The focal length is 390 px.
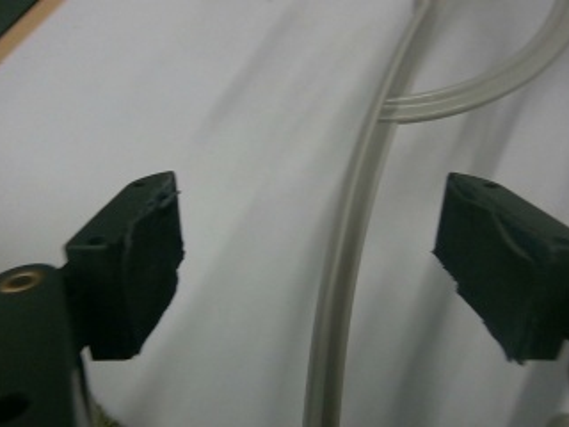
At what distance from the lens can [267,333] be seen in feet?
0.54

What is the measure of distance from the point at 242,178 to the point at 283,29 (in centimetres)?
12.2

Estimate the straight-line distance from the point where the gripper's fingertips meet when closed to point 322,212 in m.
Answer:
0.07

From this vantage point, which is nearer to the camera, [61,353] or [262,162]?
[61,353]

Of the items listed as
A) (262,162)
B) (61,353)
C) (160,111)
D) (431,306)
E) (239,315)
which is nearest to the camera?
(61,353)

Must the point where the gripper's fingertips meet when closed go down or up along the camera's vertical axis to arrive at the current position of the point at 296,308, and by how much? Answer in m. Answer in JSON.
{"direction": "down", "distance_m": 0.039}

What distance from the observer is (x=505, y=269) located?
81mm

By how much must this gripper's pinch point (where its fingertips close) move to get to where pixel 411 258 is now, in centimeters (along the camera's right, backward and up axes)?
(4.4, -5.0, -1.7)

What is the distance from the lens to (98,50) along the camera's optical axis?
320mm

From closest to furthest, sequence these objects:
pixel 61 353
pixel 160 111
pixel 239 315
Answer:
pixel 61 353 → pixel 239 315 → pixel 160 111

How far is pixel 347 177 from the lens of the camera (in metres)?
0.19

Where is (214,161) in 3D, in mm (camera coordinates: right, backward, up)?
(-40, -221, 30)

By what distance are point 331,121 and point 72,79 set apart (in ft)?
0.75

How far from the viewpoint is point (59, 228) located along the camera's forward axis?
0.23 m

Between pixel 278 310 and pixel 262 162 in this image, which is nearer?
pixel 278 310

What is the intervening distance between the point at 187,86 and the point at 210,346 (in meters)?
0.17

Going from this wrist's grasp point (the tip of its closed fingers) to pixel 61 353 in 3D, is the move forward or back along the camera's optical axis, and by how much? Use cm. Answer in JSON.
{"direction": "back", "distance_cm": 5.4}

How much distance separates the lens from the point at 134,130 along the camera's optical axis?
0.25 m

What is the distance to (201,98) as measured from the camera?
0.25 meters

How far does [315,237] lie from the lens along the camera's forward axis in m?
0.18

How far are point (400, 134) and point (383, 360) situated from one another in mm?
109

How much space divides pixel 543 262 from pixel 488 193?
0.02 m

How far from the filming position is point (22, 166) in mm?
271

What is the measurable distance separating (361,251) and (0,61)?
39.6 centimetres

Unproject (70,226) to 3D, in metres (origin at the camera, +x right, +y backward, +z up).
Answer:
(-0.127, -0.228, -0.008)

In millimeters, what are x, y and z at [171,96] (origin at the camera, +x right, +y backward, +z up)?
(-76, -260, 79)

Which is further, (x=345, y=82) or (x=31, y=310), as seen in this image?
(x=345, y=82)
